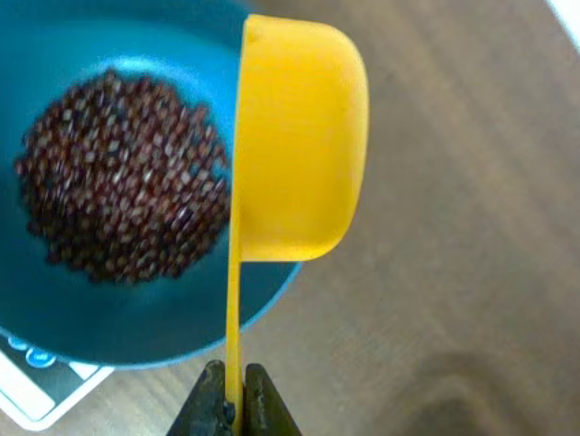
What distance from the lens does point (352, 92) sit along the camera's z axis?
0.325ft

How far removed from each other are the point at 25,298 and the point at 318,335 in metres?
0.19

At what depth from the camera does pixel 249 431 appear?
67 mm

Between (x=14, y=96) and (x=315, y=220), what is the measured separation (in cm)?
18.0

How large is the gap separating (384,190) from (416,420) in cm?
17.3

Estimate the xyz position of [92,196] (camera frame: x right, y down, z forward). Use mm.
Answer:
(-104, -12, 223)

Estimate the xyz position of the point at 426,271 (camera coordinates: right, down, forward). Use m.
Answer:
(0.100, 0.039, 0.340)

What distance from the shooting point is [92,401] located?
0.871ft

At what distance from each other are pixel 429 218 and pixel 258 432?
0.30m

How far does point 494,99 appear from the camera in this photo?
357 millimetres

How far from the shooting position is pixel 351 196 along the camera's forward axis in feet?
0.33

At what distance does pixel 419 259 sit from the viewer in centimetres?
33.8

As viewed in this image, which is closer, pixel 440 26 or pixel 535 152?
pixel 440 26

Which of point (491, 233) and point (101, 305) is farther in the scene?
point (491, 233)

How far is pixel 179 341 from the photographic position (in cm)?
19.3

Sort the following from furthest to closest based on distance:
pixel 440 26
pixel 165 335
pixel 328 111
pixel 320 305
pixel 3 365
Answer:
pixel 440 26 > pixel 320 305 > pixel 3 365 > pixel 165 335 > pixel 328 111

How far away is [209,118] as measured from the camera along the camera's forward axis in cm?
24.2

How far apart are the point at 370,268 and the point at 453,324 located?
0.08 m

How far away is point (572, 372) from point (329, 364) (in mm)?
215

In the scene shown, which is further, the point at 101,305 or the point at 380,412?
the point at 380,412

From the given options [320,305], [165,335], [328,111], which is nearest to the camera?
[328,111]

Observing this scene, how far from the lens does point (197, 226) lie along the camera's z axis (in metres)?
0.24

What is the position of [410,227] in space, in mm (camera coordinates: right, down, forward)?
(87, 7, 335)
